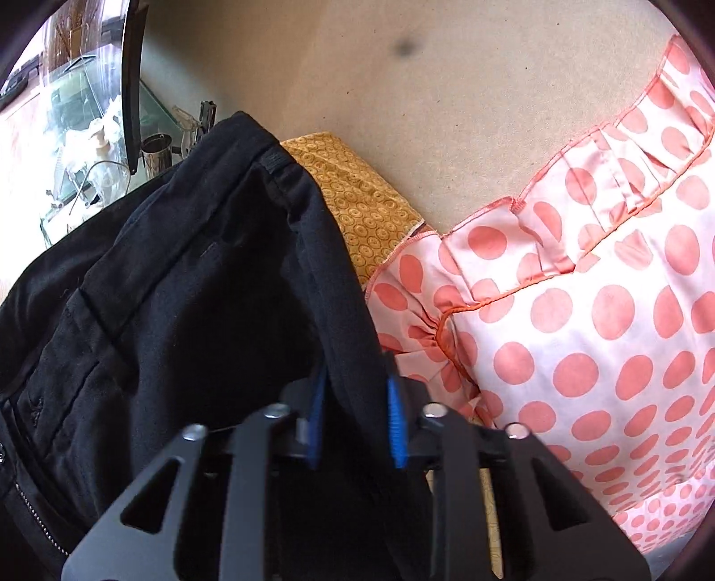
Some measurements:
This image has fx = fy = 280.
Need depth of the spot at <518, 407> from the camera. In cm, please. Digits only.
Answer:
14.7
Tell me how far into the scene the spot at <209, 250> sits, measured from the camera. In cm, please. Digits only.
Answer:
10.2
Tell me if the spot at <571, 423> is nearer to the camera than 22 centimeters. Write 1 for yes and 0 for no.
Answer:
1
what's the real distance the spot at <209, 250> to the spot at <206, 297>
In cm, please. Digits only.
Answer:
2.0
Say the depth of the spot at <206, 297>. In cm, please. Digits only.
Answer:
9.7
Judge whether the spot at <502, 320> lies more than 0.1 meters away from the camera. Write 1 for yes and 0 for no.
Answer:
1
